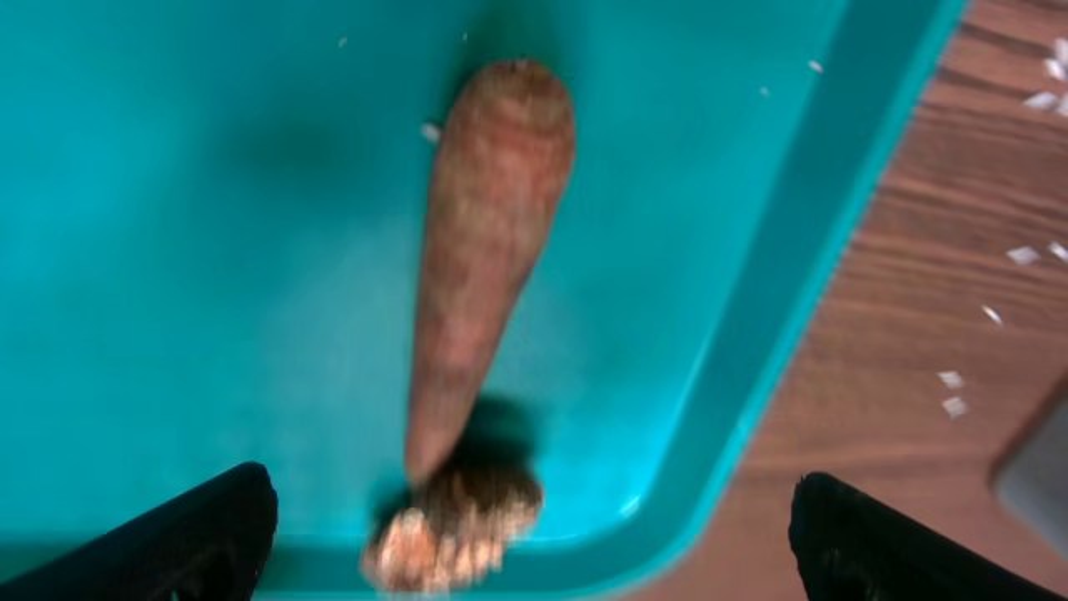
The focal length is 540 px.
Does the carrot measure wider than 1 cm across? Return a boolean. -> True
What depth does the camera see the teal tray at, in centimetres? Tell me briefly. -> Maybe 11.7 cm.
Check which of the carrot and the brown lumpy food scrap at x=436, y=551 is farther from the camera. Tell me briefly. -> Looks like the brown lumpy food scrap.
